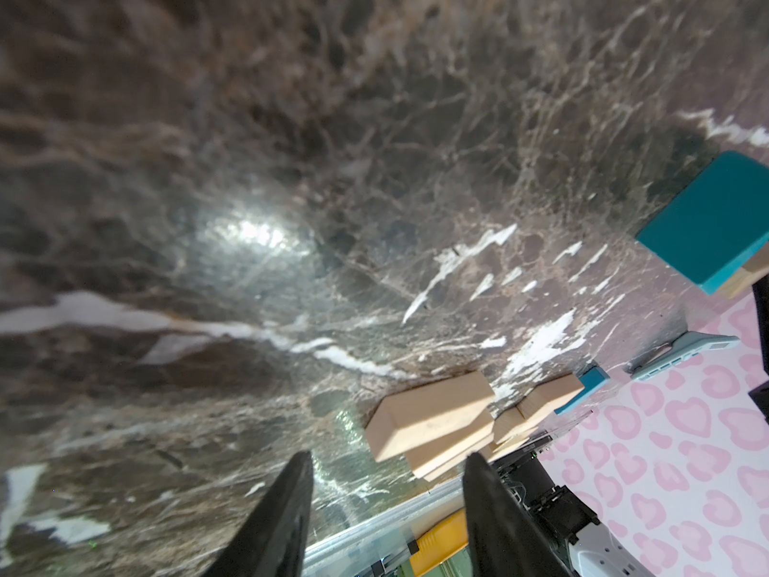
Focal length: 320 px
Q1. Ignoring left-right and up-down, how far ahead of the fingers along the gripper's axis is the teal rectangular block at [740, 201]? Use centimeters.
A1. ~5.6 centimeters

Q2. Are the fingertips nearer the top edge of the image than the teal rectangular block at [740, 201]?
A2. no

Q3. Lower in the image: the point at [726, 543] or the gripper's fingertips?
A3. the point at [726, 543]

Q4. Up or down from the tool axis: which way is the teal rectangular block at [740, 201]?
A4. up

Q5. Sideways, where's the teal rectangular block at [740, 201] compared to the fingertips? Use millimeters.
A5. right 128 millimeters

